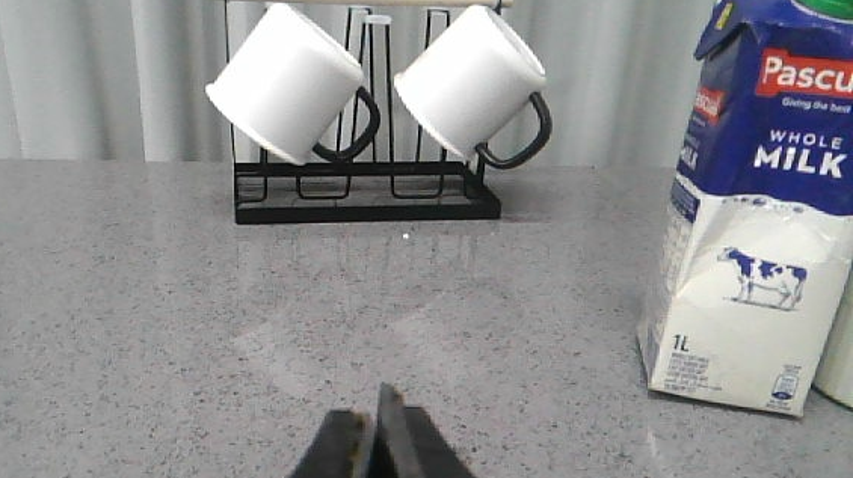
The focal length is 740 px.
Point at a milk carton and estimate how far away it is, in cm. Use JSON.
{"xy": [754, 267], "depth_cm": 35.0}
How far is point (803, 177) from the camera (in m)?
0.330
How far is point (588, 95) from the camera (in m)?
0.785
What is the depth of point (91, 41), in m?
0.720
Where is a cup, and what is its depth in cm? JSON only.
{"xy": [287, 82], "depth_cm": 52.4}
